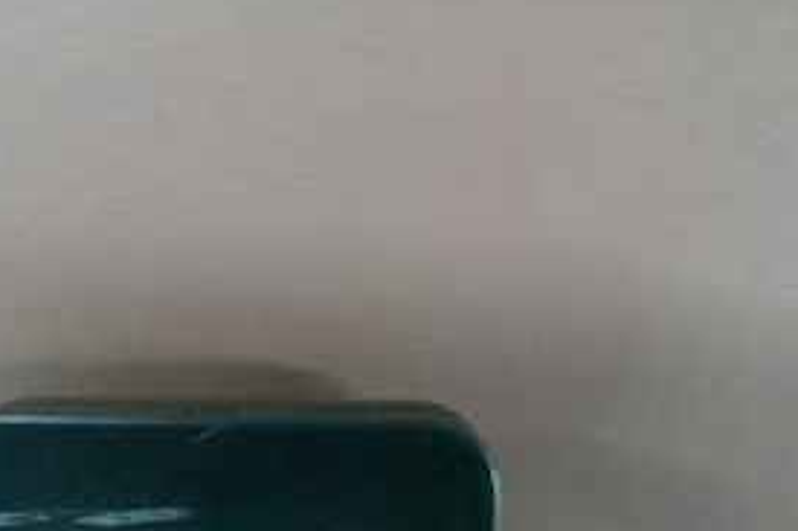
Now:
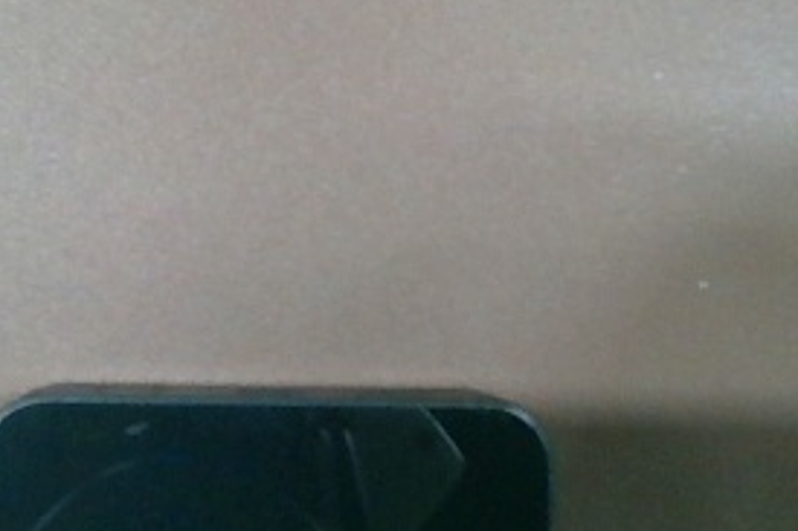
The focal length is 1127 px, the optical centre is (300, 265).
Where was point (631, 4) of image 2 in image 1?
out of view
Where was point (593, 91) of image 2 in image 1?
out of view
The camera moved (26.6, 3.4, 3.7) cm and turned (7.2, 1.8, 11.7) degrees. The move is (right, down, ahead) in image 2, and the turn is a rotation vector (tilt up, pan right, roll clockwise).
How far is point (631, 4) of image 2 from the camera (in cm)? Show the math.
Same point in image 1: out of view, so can't triangulate
Estimated depth ≈ 15.8 cm
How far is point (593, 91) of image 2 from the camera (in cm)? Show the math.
Same point in image 1: out of view, so can't triangulate
Estimated depth ≈ 15.7 cm
